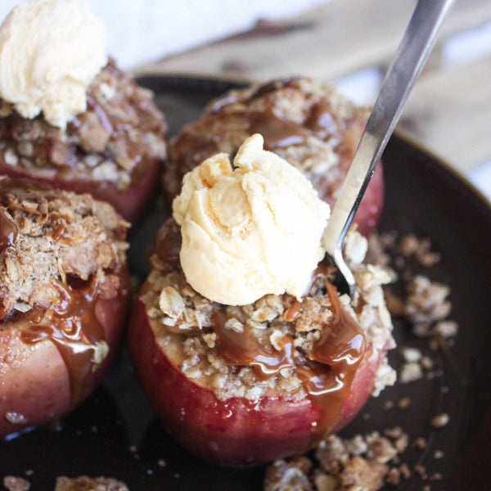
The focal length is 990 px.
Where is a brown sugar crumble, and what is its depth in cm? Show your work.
Pixel: (281, 126)
Edges: (171, 139), (364, 123)
Span in the image = √((364 - 171)² + (139 - 123)²) = 194 px
True span ≈ 7.1 cm
Depth = focal length × true span / span in the image = 990 × 7.1 / 194 = 36.2 cm
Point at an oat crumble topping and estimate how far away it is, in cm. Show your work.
Pixel: (263, 327)
Edges: (155, 330), (391, 327)
Span in the image = √((391 - 155)² + (330 - 327)²) = 236 px
True span ≈ 7.2 cm
Depth = focal length × true span / span in the image = 990 × 7.2 / 236 = 30.2 cm
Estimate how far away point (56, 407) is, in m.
0.321
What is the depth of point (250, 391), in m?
0.297
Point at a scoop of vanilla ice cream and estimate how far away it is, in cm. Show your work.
Pixel: (250, 226)
Edges: (241, 146), (256, 299)
Span in the image = √((256 - 241)² + (299 - 146)²) = 154 px
True span ≈ 4.6 cm
Depth = focal length × true span / span in the image = 990 × 4.6 / 154 = 29.6 cm
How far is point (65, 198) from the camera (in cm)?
31.7
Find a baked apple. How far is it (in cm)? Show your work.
Pixel: (256, 361)
Edges: (131, 356), (386, 363)
Span in the image = √((386 - 131)² + (363 - 356)²) = 255 px
True span ≈ 7.8 cm
Depth = focal length × true span / span in the image = 990 × 7.8 / 255 = 30.3 cm
